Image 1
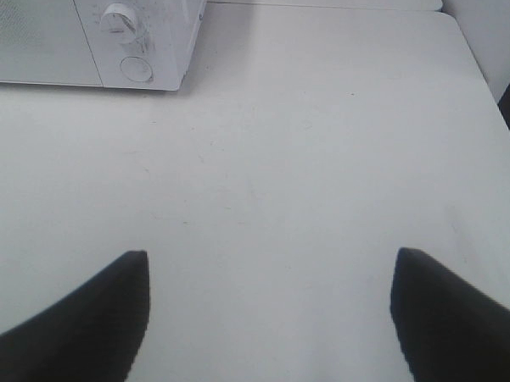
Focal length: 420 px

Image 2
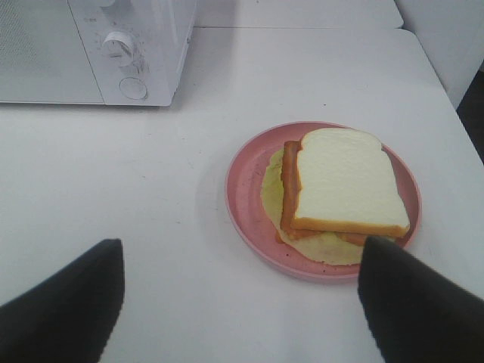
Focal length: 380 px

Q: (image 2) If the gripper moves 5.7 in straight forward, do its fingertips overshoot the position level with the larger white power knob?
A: No.
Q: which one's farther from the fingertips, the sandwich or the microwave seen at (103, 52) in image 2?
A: The microwave.
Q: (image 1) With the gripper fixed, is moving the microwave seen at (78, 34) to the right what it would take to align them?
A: Yes.
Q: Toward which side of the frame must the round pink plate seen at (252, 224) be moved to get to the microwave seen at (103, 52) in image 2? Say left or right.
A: Left.
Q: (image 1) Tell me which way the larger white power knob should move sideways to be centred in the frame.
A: Right.
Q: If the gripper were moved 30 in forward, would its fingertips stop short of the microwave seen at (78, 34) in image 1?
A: No.
